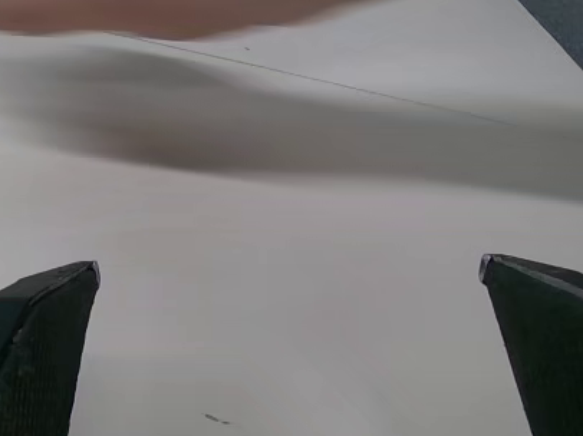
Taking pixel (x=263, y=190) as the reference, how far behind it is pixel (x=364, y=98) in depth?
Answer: Roughly 3 inches
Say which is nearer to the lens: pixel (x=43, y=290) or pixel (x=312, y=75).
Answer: Pixel (x=43, y=290)
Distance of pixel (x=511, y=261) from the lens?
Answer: Roughly 4 inches
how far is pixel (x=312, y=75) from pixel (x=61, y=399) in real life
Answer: Roughly 9 inches
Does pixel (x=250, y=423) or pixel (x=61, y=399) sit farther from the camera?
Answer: Pixel (x=250, y=423)
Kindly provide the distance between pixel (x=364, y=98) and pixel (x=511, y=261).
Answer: Roughly 8 inches
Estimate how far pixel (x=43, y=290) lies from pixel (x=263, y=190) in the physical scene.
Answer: Roughly 5 inches
